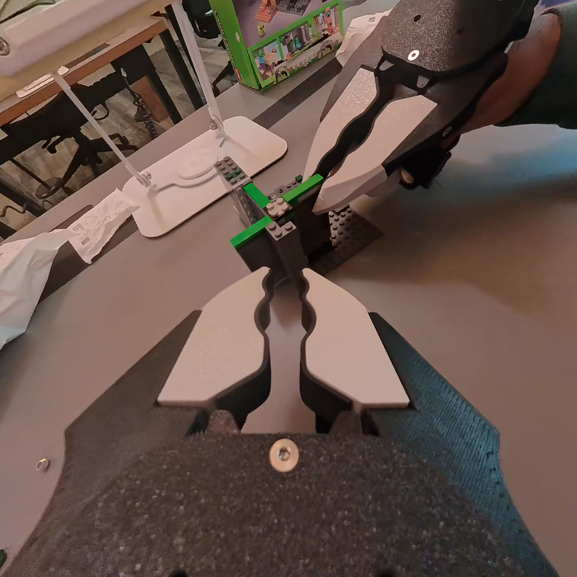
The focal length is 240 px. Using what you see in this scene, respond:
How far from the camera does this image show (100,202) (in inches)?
14.09

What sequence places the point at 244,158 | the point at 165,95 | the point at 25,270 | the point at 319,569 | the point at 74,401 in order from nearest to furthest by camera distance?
the point at 319,569, the point at 74,401, the point at 25,270, the point at 244,158, the point at 165,95

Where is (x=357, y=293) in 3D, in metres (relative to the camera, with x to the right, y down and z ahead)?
(0.058, 0.004, 0.204)

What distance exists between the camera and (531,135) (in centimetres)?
24.3

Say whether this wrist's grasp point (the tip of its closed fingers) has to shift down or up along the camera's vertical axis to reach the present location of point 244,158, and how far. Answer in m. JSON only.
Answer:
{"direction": "up", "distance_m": 0.171}

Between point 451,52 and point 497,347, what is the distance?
179 mm

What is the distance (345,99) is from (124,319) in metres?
0.277

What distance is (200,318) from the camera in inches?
3.55

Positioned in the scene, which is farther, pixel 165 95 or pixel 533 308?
pixel 165 95

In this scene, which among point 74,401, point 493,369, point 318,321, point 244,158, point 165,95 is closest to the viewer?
point 318,321

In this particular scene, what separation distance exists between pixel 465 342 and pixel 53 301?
0.418 metres

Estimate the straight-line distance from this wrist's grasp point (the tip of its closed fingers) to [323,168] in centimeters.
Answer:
9.3

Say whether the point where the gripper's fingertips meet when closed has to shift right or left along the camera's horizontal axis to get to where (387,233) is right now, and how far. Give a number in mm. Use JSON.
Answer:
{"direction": "right", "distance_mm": 94}

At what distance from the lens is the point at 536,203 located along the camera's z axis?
0.206 metres

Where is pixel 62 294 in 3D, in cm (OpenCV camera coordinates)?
(-26.9, 0.7, 28.9)

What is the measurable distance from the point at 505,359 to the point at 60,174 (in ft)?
10.204

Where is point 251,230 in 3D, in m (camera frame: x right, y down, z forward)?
(-0.025, -0.039, 0.165)

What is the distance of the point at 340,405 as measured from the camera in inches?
2.59

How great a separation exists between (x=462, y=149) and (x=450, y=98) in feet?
0.516

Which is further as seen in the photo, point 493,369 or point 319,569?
point 493,369

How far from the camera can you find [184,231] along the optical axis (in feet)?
0.967

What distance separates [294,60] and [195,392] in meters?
0.555

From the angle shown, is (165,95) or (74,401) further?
(165,95)

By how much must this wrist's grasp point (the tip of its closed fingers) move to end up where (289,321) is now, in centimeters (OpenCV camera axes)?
(0.2, 3.7, 6.0)

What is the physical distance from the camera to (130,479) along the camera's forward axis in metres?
0.045

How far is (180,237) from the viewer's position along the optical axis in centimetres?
29.1

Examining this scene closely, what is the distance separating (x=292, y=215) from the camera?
0.173 m
